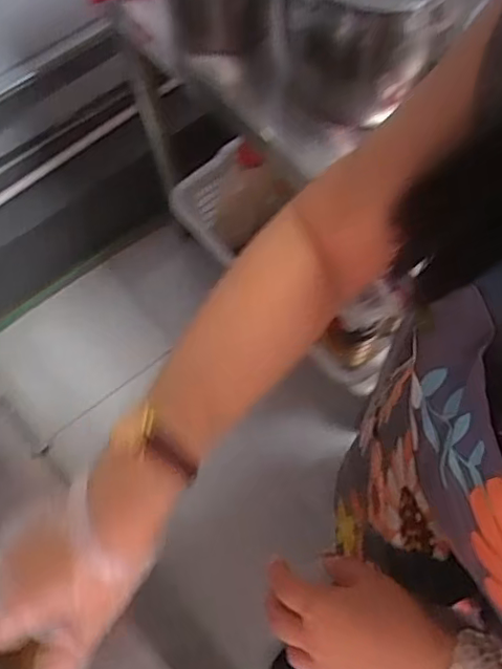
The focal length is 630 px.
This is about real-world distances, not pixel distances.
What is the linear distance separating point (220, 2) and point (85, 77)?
678 mm

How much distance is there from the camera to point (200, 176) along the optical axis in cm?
119.9

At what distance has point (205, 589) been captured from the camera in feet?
3.900

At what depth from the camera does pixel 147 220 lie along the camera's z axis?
1.473 m

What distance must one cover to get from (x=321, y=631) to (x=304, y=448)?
0.915m

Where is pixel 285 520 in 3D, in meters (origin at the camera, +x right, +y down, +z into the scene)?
(0.070, 0.377, 1.275)

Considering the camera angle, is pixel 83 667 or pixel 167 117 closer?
pixel 83 667

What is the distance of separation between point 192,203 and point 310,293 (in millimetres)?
916

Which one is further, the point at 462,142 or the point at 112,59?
the point at 112,59

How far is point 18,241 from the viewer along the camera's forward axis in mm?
1324

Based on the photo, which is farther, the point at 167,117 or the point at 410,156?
the point at 167,117

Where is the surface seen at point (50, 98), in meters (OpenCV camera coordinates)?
(-0.402, -0.476, 1.253)

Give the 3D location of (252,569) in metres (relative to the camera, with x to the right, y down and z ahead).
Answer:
(0.002, 0.459, 1.231)

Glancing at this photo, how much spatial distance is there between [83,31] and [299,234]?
3.236ft

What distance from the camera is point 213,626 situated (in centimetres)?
117.0

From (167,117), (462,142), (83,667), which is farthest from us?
(167,117)

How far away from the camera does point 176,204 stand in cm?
123.9

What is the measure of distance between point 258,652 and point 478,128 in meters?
1.137

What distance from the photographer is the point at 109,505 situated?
13.26 inches

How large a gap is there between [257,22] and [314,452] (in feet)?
2.785

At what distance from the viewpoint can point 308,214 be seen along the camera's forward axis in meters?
0.369

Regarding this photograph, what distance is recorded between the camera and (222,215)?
1.169 m

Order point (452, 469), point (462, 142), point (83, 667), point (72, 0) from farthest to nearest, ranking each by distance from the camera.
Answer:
point (72, 0)
point (83, 667)
point (452, 469)
point (462, 142)
